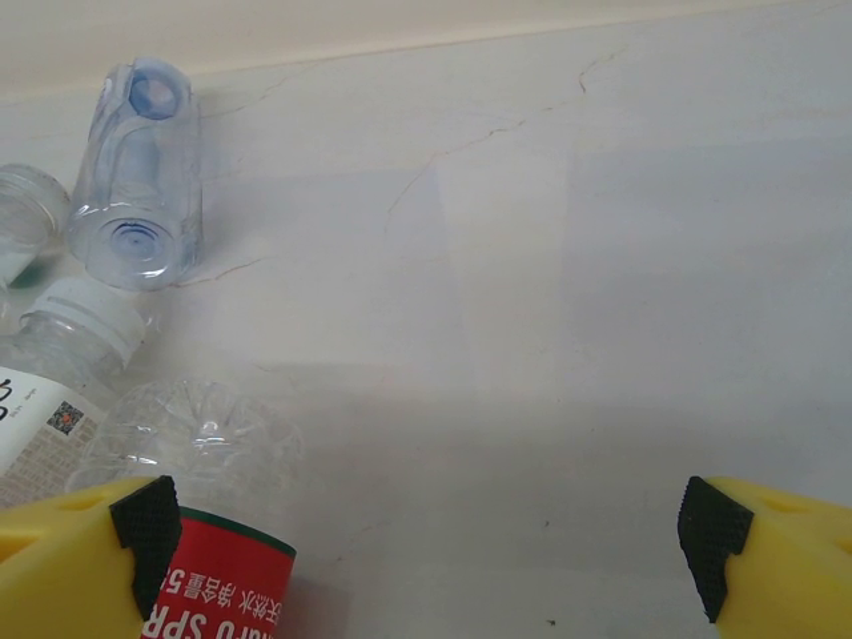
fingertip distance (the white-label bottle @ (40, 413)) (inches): 5
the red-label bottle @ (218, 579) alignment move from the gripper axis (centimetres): 5 left / 3 down
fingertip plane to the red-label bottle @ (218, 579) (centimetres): 1
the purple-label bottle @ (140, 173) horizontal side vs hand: left
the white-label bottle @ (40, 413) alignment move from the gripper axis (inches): 5 left / 1 down
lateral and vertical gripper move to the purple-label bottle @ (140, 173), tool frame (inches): 5 left / 1 up
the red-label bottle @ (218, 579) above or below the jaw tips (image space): below
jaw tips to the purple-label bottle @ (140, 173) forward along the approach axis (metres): 0.18
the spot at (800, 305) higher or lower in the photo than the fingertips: higher
